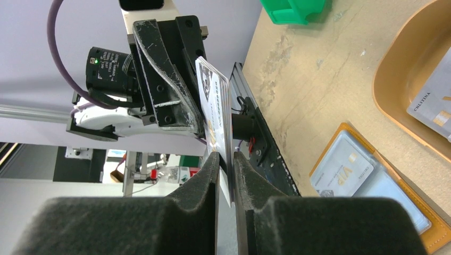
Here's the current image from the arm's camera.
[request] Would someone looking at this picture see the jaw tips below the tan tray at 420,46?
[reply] Yes
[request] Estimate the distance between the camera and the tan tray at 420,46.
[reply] 20.7 cm
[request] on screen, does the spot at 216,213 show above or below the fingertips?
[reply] Below
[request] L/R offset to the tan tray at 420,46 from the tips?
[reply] Right 17.4 cm
